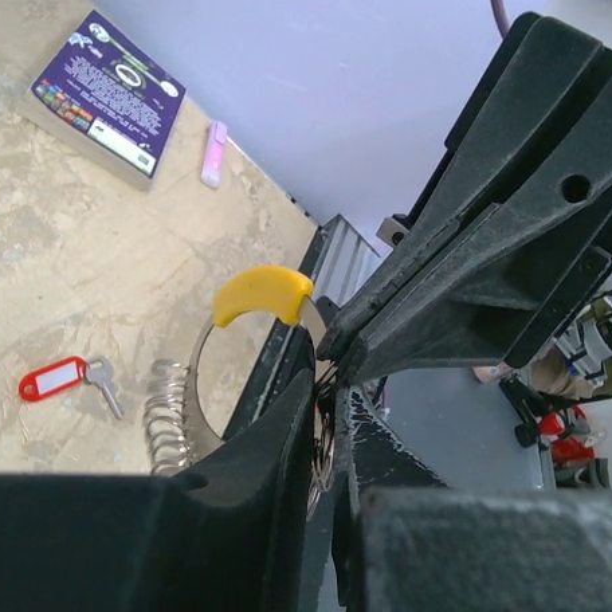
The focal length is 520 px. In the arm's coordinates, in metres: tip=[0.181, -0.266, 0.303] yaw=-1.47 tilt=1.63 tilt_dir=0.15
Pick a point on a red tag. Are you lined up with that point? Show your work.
Red tag: at (65, 373)
Spot straight below the gripper: (328, 382)
Offset right in the image ≈ -0.017 m
Offset up in the image ≈ 0.146 m
Image right, in the arm's axes = (cos(yaw), sin(yaw)) = (cos(-1.47), sin(-1.47)) = (0.101, -0.995)
Image up, in the arm's axes = (-sin(yaw), cos(yaw)) = (0.995, 0.101)
Move = offset right * image right + offset up * image up = -0.017 * (0.101, -0.995) + 0.146 * (0.995, 0.101) = (0.144, 0.032) m
Target = tip + move = (0.181, -0.266) + (0.144, 0.032) = (0.325, -0.234) m
Distance to move = sqrt(0.144^2 + 0.032^2) = 0.148 m
Lined up (within 0.02 m)? 0.148 >= 0.02, so no
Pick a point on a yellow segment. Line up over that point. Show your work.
Yellow segment: at (274, 289)
Spot straight below the gripper: (328, 382)
Offset right in the image ≈ -0.019 m
Offset up in the image ≈ 0.028 m
Image right, in the arm's axes = (cos(yaw), sin(yaw)) = (cos(-1.47), sin(-1.47)) = (0.101, -0.995)
Image up, in the arm's axes = (-sin(yaw), cos(yaw)) = (0.995, 0.101)
Move = offset right * image right + offset up * image up = -0.019 * (0.101, -0.995) + 0.028 * (0.995, 0.101) = (0.026, 0.022) m
Target = tip + move = (0.181, -0.266) + (0.026, 0.022) = (0.207, -0.244) m
Distance to move = sqrt(0.026^2 + 0.022^2) = 0.034 m
Already lined up (within 0.02 m)? 0.034 >= 0.02, so no
